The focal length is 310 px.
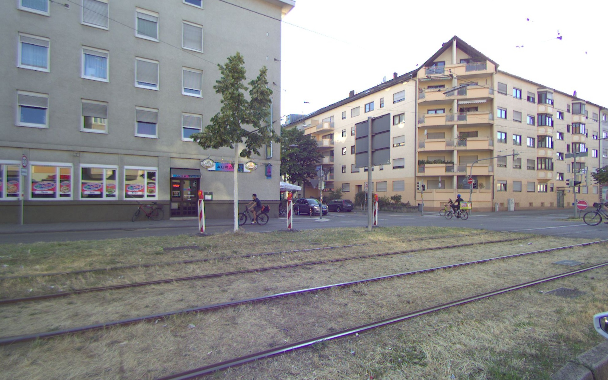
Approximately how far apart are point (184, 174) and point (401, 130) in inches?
1158

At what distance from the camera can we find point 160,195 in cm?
1831

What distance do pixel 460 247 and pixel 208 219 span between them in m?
13.6

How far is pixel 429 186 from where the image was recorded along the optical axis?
124ft

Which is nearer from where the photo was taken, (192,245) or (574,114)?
(192,245)

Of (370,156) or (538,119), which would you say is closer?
(370,156)

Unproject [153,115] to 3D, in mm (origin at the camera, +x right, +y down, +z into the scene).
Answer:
(-8945, -4331, 18208)

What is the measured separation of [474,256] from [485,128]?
113ft

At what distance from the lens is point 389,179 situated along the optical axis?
4123 cm

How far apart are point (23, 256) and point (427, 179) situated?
37.7 metres

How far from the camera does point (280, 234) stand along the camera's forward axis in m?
10.3

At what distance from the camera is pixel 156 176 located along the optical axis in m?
18.2

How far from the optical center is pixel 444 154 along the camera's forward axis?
3740cm

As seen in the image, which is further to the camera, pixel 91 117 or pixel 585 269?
pixel 91 117

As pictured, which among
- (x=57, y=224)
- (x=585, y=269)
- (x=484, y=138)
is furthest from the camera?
(x=484, y=138)

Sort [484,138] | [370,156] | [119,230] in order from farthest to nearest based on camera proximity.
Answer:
1. [484,138]
2. [119,230]
3. [370,156]

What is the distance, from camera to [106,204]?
16989mm

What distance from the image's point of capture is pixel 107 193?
56.1ft

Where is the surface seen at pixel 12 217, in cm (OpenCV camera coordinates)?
(-1416, 115, 1502)

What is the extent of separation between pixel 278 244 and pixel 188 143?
1314cm

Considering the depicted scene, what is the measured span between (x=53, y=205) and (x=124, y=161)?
3.86 metres

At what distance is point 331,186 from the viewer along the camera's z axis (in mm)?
57378

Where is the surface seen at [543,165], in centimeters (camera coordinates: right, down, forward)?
(3111, -334, 4084)
